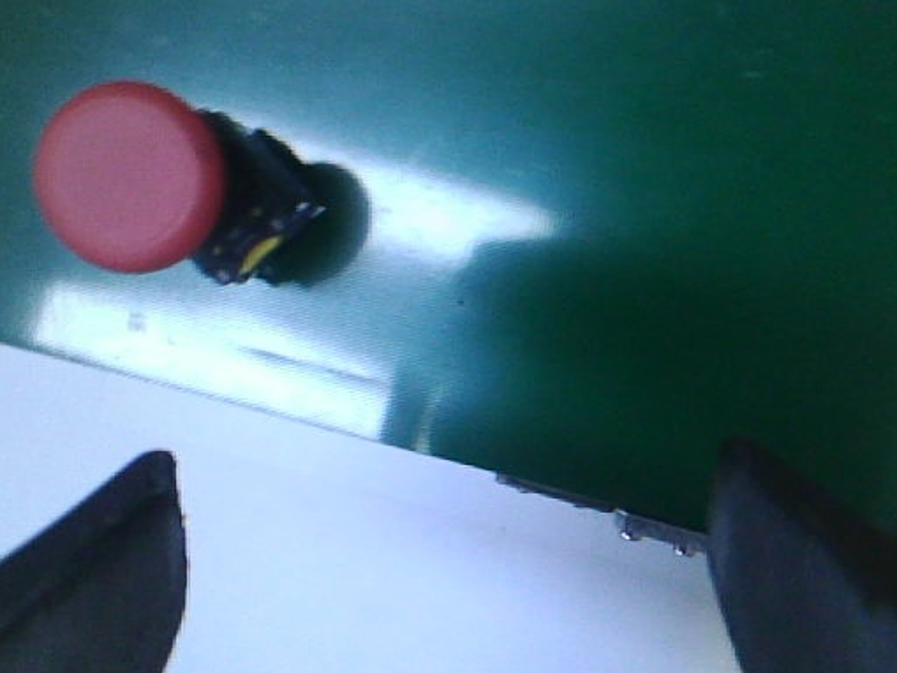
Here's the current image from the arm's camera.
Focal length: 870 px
How far should the jaws open to grab the red button located at x=129, y=173? -> 3.9 cm
